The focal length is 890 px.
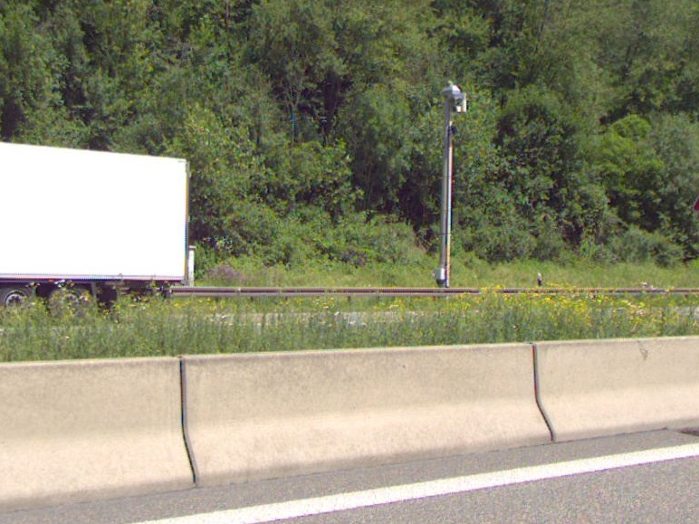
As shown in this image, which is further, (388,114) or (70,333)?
(388,114)

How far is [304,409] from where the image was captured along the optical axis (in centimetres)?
657

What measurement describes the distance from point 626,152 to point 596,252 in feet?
27.0

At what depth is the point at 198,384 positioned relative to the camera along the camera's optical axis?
5.99 metres

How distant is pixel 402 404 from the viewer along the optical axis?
722 cm

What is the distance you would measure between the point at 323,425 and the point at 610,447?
2602mm

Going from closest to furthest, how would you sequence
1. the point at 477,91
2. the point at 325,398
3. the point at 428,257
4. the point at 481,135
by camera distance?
the point at 325,398, the point at 428,257, the point at 481,135, the point at 477,91

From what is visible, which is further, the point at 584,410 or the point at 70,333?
the point at 584,410

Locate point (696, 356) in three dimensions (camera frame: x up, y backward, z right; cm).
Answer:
(-93, -975, 352)

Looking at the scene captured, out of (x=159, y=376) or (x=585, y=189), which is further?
(x=585, y=189)

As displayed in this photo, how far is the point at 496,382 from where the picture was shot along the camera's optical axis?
25.9 ft

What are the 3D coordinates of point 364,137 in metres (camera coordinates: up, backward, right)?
(5.88, -44.25, 0.65)

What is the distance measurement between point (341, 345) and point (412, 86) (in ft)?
141

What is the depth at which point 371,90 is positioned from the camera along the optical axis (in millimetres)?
43986

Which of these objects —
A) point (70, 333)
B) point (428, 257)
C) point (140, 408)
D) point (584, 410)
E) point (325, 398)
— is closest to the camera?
point (140, 408)

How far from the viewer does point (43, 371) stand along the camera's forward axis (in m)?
5.38

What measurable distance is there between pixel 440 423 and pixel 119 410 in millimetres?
2782

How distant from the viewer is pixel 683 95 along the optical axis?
71.4 m

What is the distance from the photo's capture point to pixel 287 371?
21.4ft

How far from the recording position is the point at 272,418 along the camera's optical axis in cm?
636

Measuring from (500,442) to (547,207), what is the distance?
43.1 meters

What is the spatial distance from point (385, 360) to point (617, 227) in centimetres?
4944

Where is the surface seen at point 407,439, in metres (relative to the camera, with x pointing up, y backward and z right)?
(-1.32, -7.03, 0.43)
